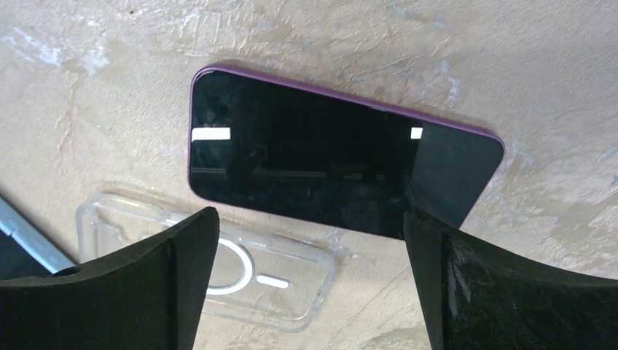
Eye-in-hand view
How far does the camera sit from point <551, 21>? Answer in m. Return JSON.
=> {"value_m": 0.126}
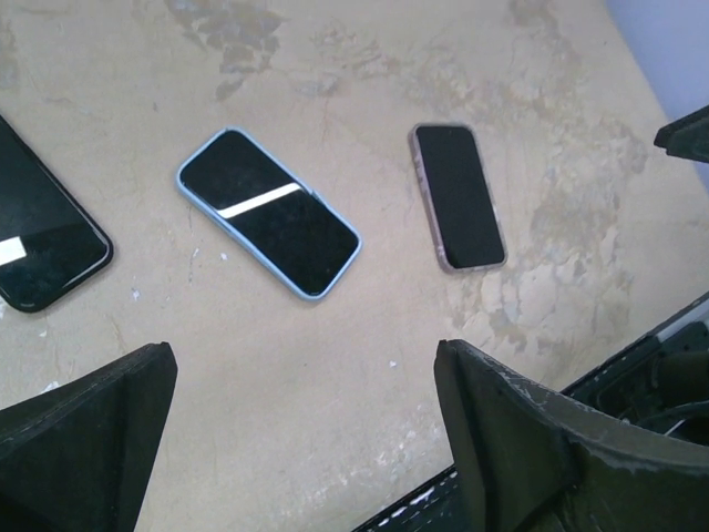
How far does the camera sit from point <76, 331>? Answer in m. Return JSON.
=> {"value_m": 0.315}
